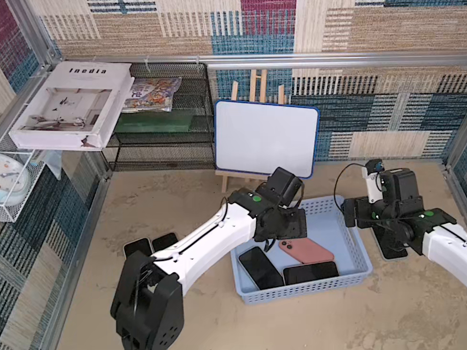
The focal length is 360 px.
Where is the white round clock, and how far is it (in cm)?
(2, 180), 67.7 cm
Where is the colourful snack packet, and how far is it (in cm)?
(150, 93), 86.4 cm
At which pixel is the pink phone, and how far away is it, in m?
(306, 251), 1.003 m
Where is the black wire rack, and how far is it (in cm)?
(180, 138), 117.1 cm
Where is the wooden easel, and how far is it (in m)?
(226, 175), 1.105 m
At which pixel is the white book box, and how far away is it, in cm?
(79, 104), 76.7 cm
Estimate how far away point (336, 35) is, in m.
0.927
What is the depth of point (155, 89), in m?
0.881
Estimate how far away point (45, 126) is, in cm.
71.7
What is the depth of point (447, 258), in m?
0.571
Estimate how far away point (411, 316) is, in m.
0.897
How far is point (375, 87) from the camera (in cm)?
105.6
